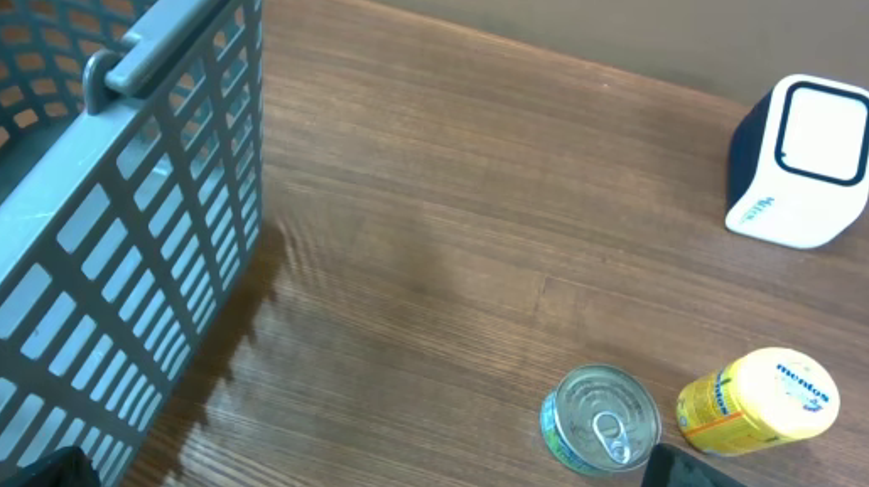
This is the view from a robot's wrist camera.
Operator: sideways and vertical correction to aim the gripper at the grey basket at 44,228? Answer in a sentence.
Robot: Pointing the fingers straight at the grey basket calls for a shift of 9.1 cm to the left and 1.8 cm up.
Operator: What lateral offset separates the yellow canister from the gripper's fingertips? Answer in a sentence.
Robot: The left/right gap between the gripper fingers and the yellow canister measures 24.0 cm to the right.
Operator: The can at 599,418: nearer than 17 cm to the end effector's fingertips? Return a boolean.
Robot: False
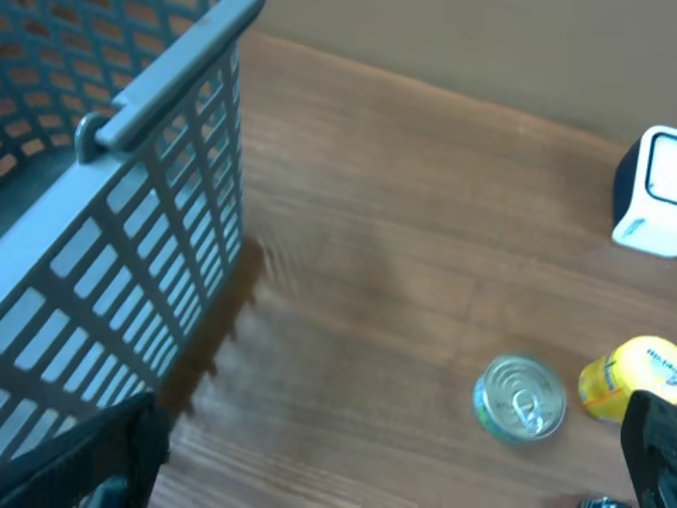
Operator: What lateral offset separates the grey basket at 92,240 from the gripper's fingertips? Answer in a sentence.
Robot: The left/right gap between the gripper fingers and the grey basket measures 13.2 cm to the left.
Operator: The yellow canister: nearer than 40 cm to the end effector's fingertips? Return a boolean.
Robot: True
